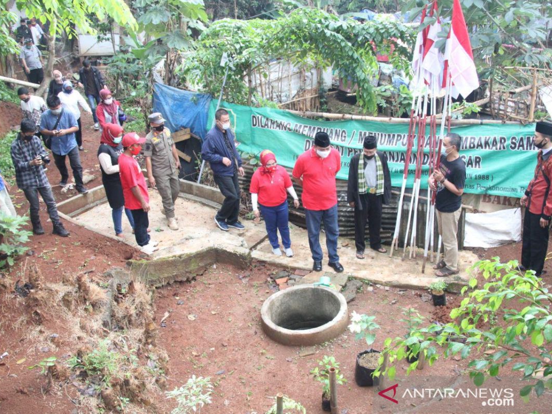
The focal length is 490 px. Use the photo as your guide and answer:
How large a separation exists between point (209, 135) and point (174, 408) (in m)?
4.28

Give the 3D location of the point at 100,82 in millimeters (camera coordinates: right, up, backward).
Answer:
(-4073, 2882, -11368)

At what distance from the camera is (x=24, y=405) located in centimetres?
384

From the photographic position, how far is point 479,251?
24.2 feet

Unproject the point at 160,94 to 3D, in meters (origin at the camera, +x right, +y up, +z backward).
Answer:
(-2.47, 2.39, -10.45)

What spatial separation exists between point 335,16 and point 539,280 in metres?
6.64

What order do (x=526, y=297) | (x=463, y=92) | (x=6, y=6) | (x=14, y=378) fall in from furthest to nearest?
(x=6, y=6) → (x=463, y=92) → (x=14, y=378) → (x=526, y=297)

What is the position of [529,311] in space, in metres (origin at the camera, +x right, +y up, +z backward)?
(1.23, -0.51, -2.36)

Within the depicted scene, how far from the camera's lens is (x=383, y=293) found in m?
6.39

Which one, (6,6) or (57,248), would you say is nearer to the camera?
(57,248)

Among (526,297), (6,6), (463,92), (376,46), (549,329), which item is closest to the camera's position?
(549,329)

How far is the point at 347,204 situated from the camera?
26.0 feet

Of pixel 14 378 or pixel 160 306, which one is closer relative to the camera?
pixel 14 378

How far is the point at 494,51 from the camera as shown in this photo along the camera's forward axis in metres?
7.57

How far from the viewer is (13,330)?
4.83 metres

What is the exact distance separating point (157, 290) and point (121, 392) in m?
2.39

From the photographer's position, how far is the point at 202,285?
22.3ft

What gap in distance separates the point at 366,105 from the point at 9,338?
6.67m

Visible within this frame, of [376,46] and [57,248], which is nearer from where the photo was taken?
[57,248]

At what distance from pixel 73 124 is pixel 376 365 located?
6.25 meters

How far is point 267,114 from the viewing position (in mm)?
8938

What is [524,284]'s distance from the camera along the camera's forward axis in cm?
270

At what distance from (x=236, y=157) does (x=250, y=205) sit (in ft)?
4.43
